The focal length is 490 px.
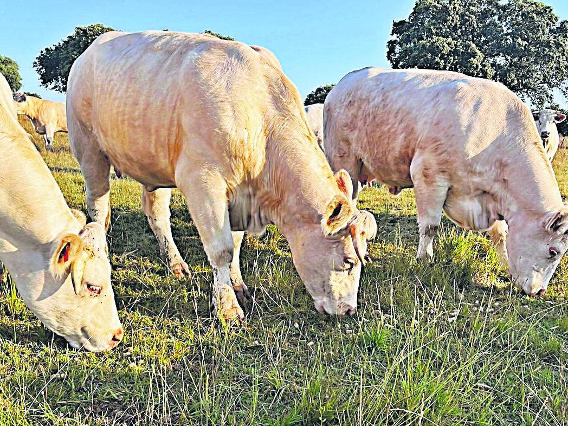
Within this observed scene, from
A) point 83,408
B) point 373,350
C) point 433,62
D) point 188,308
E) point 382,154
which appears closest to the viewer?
point 83,408

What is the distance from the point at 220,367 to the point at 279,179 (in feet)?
5.16

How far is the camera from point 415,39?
3118 centimetres

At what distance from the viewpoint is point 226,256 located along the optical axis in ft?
13.7

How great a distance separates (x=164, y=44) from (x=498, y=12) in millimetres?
33016

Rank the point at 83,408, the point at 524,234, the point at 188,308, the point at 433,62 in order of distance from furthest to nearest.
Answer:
1. the point at 433,62
2. the point at 524,234
3. the point at 188,308
4. the point at 83,408

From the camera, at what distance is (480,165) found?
214 inches

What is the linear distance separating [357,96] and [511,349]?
162 inches

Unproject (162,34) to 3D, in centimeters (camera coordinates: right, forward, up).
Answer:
(-123, 489, 181)

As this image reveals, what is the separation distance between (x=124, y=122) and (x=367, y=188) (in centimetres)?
785

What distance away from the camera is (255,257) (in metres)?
5.86

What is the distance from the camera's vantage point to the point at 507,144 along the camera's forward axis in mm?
5359

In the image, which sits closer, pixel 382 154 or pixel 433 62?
pixel 382 154

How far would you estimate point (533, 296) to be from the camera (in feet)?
16.7

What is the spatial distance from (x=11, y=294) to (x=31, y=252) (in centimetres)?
112

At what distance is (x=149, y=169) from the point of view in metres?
4.78

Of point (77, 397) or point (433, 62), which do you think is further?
point (433, 62)

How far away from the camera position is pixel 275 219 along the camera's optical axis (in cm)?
427

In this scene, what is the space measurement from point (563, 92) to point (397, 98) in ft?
102

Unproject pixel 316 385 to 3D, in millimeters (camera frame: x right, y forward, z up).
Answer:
(196, 2971, -1053)

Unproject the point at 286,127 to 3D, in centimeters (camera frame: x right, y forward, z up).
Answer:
(2, 415, 73)

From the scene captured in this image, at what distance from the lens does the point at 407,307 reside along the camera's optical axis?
14.8 feet

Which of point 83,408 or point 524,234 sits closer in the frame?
point 83,408
